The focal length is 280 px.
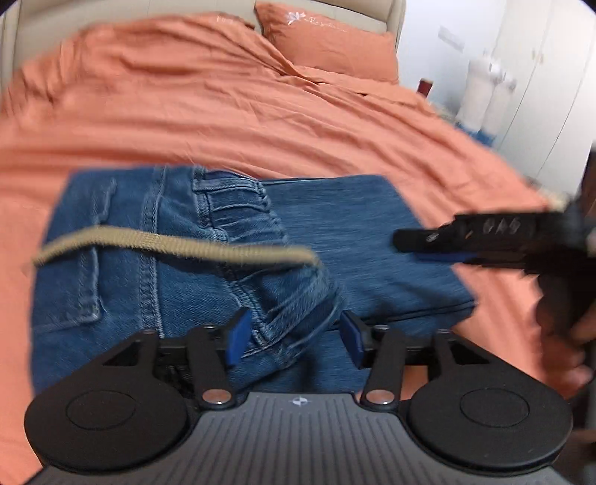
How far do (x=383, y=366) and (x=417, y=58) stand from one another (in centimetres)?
195.2

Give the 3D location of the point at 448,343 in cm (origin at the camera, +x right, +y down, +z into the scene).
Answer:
(5.3, 3.2, 8.5)

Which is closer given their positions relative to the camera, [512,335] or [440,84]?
[512,335]

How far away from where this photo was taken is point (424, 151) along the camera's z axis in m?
0.54

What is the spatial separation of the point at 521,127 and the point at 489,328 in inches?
95.25

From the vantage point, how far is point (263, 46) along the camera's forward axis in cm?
70.9

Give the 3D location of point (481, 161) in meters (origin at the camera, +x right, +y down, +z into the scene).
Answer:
(0.481, -0.239, 0.586)

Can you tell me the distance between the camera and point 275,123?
1.544ft

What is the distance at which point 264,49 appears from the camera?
0.71 meters

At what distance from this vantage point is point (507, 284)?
0.973 feet

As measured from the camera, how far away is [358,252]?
280mm

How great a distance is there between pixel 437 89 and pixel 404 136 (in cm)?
154.1

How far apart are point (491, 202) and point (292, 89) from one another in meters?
0.56

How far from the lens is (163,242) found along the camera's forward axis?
15.3 centimetres

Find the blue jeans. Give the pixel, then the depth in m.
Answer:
(357,238), 0.295 m

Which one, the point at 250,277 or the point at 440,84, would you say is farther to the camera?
the point at 440,84

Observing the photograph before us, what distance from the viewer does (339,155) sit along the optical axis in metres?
0.41

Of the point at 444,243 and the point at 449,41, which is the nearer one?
the point at 444,243
